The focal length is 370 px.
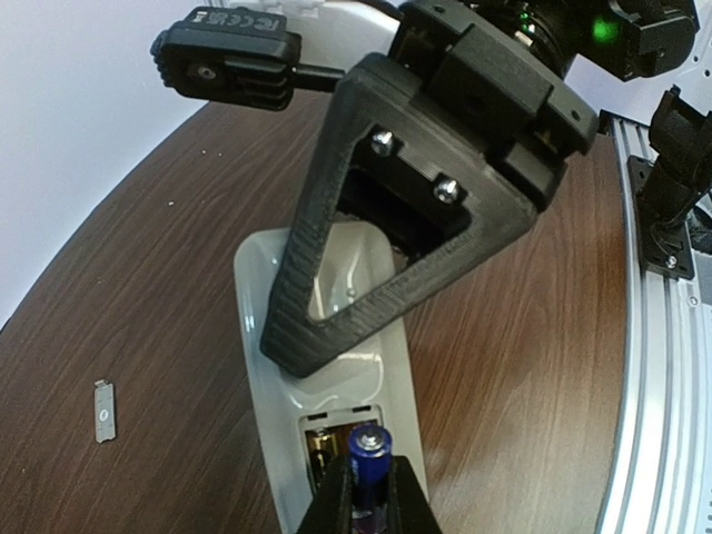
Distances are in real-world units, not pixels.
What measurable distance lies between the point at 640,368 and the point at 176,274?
18.11 inches

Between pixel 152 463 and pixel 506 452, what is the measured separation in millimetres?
281

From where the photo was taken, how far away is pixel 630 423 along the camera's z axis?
0.753 feet

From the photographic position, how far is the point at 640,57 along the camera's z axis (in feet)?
0.384

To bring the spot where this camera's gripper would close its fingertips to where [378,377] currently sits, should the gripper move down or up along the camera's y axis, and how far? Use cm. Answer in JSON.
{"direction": "up", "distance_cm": 2.5}

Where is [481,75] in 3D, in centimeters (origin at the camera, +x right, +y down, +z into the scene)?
(2.8, -4.9, 7.9)

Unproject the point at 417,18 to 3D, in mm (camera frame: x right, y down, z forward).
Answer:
(14, -68, 81)

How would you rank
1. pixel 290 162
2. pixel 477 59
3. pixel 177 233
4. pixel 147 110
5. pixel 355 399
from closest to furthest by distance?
pixel 477 59 → pixel 355 399 → pixel 177 233 → pixel 290 162 → pixel 147 110

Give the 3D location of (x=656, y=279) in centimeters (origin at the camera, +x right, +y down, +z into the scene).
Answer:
(29.5, 0.1, 30.0)

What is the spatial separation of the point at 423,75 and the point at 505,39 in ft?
0.084

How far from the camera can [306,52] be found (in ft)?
0.391

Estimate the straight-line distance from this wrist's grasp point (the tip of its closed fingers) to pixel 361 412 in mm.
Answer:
17

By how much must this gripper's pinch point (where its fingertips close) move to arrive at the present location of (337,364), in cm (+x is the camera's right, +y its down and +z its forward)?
(-0.9, -2.9, 0.9)

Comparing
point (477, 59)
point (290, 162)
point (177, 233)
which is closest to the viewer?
point (477, 59)

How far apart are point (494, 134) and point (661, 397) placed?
29.1 cm

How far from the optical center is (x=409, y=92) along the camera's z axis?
92 millimetres

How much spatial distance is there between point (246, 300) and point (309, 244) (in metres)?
0.027

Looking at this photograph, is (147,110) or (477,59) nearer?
(477,59)

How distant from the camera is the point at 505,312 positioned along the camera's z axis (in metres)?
0.303

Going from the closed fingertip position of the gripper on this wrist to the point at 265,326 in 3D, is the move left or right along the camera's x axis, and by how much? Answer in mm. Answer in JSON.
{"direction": "left", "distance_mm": 27}

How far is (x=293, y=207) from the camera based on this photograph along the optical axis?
1.337ft

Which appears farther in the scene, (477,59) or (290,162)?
(290,162)

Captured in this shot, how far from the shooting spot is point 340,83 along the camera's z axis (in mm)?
90

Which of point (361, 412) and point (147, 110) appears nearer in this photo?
point (361, 412)

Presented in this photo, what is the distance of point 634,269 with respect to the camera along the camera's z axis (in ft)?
1.018

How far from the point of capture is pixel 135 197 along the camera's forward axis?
472 millimetres

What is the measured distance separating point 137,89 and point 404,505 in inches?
28.15
